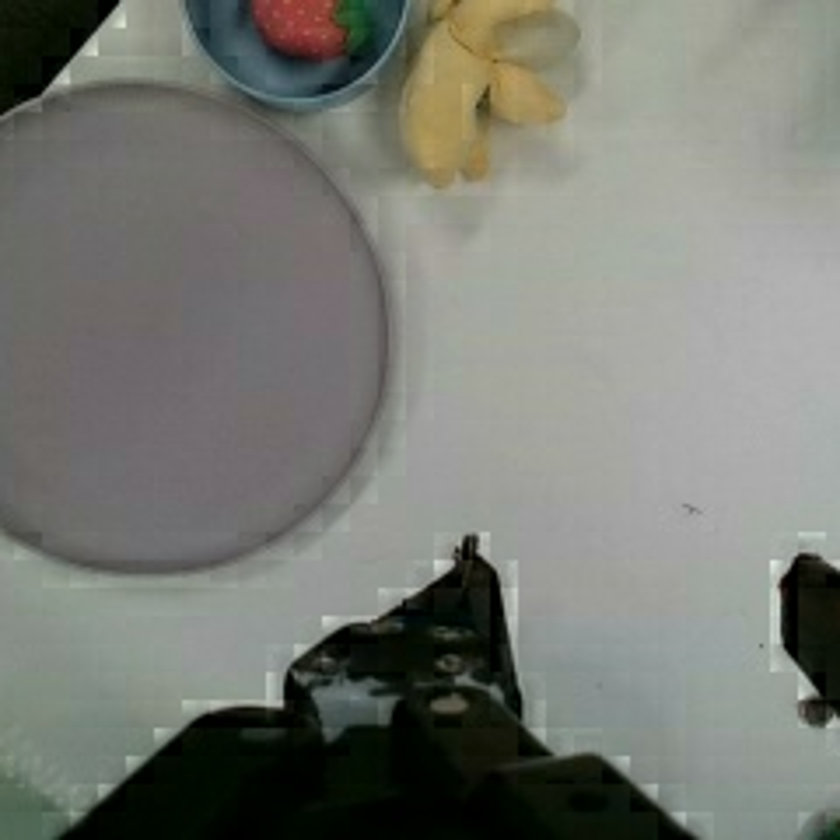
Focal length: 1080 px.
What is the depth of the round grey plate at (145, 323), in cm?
52.6
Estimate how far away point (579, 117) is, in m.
0.55
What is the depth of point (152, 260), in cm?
53.2
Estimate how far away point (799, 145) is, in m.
0.56
